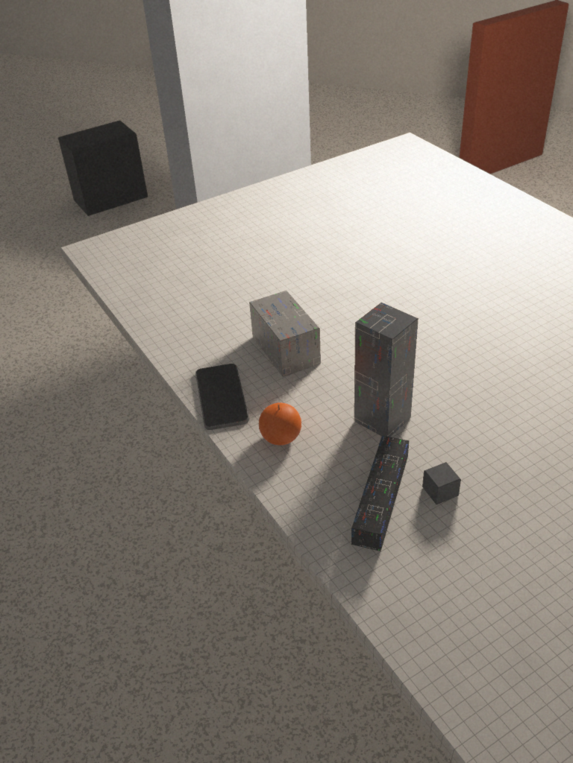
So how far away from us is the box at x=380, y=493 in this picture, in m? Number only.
1.11

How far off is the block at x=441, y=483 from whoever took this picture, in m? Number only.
1.12

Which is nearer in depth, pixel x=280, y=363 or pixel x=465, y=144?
pixel x=280, y=363

